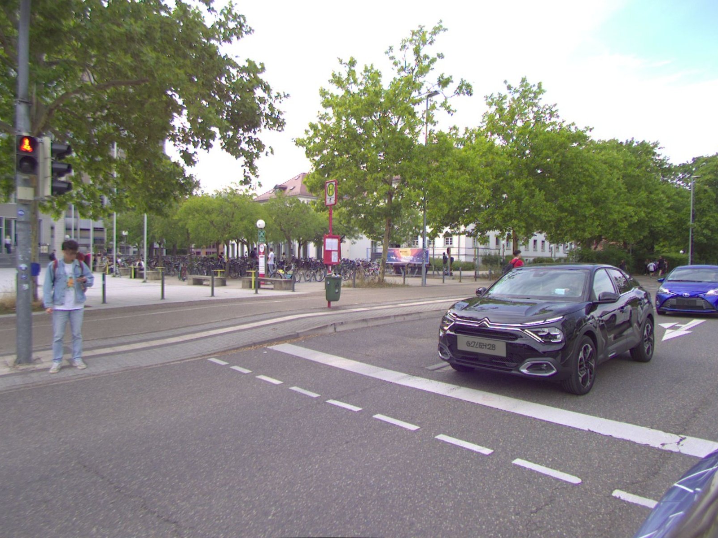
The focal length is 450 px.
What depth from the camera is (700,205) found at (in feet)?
131

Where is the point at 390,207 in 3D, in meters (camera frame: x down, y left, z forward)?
(-2.64, -1.38, 19.90)

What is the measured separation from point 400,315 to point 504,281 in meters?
4.24

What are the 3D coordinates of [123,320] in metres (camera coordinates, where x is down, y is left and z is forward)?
(1.09, 5.15, 9.43)

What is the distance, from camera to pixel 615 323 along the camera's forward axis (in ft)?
19.7

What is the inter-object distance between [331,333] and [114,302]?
729 cm

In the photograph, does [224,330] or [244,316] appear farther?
[244,316]

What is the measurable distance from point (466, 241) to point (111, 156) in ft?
145

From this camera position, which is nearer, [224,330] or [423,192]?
[224,330]

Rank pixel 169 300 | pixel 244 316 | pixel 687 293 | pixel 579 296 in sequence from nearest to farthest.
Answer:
pixel 579 296
pixel 244 316
pixel 169 300
pixel 687 293

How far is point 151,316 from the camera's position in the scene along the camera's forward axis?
9.85 m

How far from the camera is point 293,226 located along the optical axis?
35.5 meters

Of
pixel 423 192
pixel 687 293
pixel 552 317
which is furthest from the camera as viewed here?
pixel 423 192

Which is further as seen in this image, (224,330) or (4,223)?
(4,223)

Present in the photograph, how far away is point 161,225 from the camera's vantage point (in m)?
31.2

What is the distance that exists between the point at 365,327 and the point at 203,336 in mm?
3437

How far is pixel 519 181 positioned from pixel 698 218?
2559 cm

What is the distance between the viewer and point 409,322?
420 inches

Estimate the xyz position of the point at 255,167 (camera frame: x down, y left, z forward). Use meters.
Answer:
(-2.71, 2.87, 12.11)

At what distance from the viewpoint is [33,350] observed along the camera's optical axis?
22.9ft

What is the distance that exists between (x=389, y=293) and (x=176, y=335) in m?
8.56

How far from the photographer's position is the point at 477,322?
5.60 metres

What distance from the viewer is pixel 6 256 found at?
38.7 m
